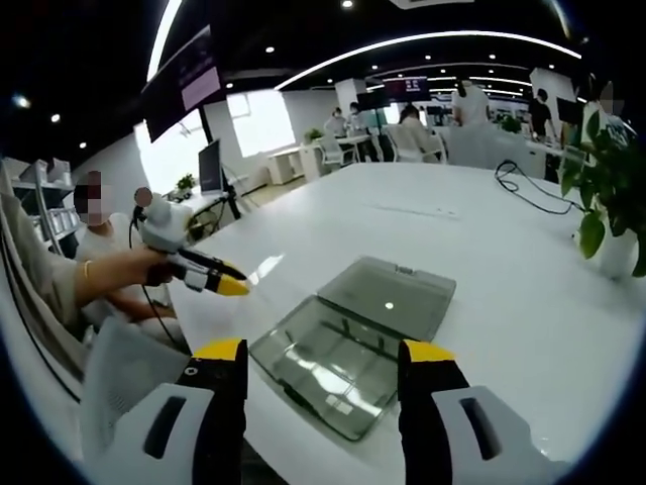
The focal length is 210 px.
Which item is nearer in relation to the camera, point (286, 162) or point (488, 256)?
point (488, 256)

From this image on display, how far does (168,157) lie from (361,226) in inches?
186.43

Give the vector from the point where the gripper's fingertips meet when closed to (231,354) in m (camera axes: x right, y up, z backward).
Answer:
(-0.048, 0.010, 0.039)

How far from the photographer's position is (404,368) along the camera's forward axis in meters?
0.082

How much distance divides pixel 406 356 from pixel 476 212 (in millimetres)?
512

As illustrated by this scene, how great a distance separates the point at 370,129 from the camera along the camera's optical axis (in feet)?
11.670

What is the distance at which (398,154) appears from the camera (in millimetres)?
2009

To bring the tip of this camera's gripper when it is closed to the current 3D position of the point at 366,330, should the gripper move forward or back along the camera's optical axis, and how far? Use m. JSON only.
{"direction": "forward", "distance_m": 0.107}

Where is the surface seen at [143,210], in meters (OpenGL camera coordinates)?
(-0.243, 0.049, -0.210)

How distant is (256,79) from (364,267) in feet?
19.331

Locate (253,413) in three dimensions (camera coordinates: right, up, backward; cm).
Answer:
(-8.1, -19.2, -18.1)

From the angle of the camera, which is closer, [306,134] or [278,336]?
[278,336]

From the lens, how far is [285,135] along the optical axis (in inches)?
194.29

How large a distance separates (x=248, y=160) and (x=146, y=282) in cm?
504.7

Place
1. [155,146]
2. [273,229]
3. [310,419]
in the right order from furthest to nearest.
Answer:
1. [155,146]
2. [273,229]
3. [310,419]

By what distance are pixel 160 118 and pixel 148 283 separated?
961mm

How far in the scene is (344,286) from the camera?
30.6 cm

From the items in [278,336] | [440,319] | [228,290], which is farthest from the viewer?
[228,290]

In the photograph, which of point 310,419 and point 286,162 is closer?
point 310,419

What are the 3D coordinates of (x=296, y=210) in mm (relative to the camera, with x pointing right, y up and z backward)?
(-94, 124, -717)

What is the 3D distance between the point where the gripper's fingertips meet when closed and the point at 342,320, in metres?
0.138

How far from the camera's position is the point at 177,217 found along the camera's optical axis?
0.787 feet

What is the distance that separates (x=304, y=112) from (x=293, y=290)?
6.040 meters

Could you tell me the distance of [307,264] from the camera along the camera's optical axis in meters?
0.427

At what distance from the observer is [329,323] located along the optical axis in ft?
0.924

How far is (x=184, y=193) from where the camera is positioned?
249.0 cm

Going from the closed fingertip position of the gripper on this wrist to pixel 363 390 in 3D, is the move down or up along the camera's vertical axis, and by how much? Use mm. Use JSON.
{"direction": "down", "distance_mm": 91}
